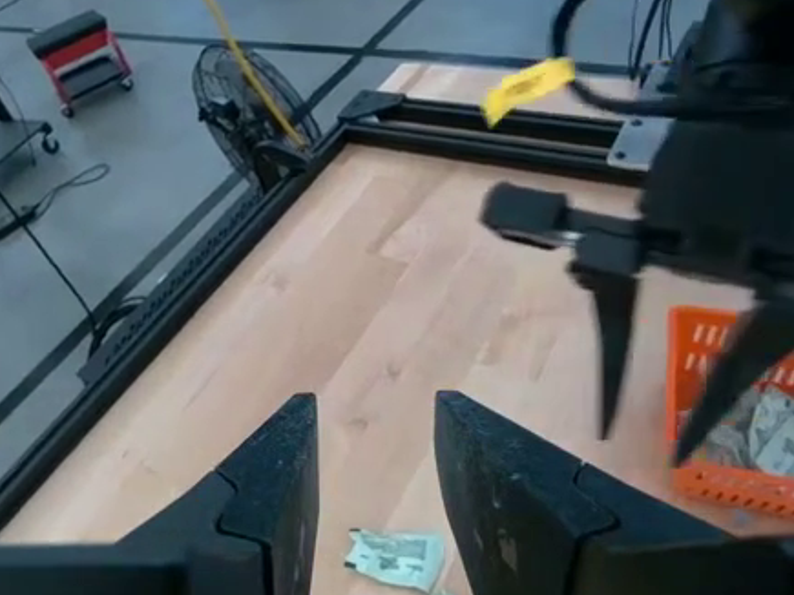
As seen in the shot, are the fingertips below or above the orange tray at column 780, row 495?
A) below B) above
B)
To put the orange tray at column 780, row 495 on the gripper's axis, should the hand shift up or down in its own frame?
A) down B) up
A)
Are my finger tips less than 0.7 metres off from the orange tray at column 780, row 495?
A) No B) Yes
B)
